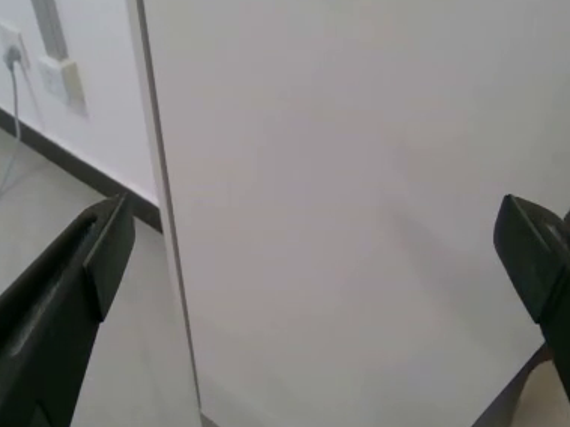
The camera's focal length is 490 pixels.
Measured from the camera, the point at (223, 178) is 34.4 cm away.
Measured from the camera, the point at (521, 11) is 18.6 cm away.
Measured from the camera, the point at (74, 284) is 9.6 cm away.
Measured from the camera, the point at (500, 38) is 19.5 cm away.
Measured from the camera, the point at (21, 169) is 120.4 cm away.
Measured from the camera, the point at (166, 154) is 36.8 cm away.
